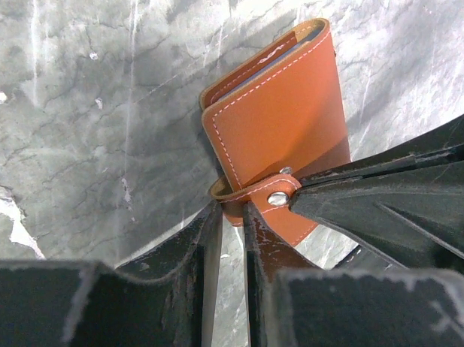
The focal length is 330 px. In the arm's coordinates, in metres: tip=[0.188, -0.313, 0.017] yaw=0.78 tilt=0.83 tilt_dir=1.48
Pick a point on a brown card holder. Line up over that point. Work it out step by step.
Brown card holder: pixel (273, 119)
Going straight down, the gripper lands at: (231, 206)
Offset right in the picture: about 0.015 m
Offset up in the picture: about 0.041 m
Picture right, in the arm's axes = (cos(yaw), sin(yaw)) = (cos(0.78), sin(0.78)) = (0.711, 0.703)
Picture up, in the arm's axes = (-sin(yaw), cos(yaw)) = (-0.703, 0.711)
Move = offset right * picture right + offset up * picture up = 0.015 * (0.711, 0.703) + 0.041 * (-0.703, 0.711) = (-0.018, 0.040) m
Target = tip + move = (0.188, -0.313) + (-0.018, 0.040) = (0.170, -0.273) m
Distance to move = sqrt((-0.018)^2 + 0.040^2) = 0.044 m
Already lined up (within 0.02 m)? 0.044 >= 0.02, so no
